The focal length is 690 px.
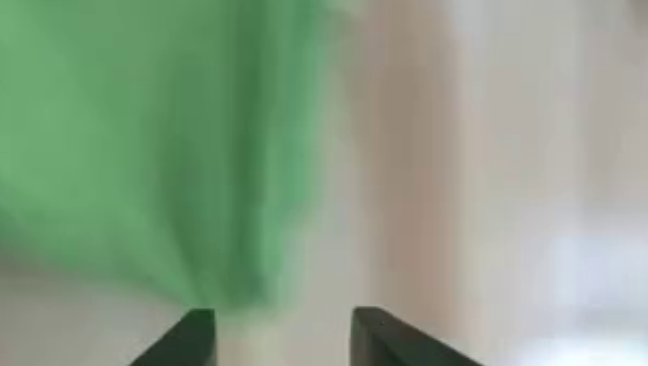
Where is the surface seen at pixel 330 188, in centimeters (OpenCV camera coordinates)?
(0.1, 0.2, 18.6)

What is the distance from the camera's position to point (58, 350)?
0.460 feet

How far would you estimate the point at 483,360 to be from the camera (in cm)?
23.7

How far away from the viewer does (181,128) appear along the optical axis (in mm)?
156

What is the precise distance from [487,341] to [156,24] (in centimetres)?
15.4

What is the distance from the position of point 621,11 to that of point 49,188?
8.78 inches

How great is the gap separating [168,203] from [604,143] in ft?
0.599

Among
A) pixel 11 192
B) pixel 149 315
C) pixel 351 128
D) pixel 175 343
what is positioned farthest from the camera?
pixel 351 128

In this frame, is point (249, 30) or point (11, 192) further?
point (249, 30)

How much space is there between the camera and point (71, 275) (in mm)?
141

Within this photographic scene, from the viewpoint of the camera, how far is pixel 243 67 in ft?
0.539

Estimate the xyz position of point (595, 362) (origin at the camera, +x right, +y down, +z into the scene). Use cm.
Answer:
(10.5, 7.1, 28.5)

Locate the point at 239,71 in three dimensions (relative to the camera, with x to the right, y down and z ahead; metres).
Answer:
(-0.021, -0.026, 0.164)

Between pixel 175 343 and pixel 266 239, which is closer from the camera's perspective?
pixel 175 343

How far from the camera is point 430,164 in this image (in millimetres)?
212

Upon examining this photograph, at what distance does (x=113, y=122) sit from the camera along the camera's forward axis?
0.145 metres

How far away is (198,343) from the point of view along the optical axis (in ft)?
0.284

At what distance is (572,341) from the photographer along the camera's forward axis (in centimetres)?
27.3

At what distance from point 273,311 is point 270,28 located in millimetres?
71

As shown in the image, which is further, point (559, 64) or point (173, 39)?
point (559, 64)

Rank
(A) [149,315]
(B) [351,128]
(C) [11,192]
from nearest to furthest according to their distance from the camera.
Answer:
(C) [11,192] → (A) [149,315] → (B) [351,128]

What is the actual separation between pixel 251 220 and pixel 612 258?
0.174m
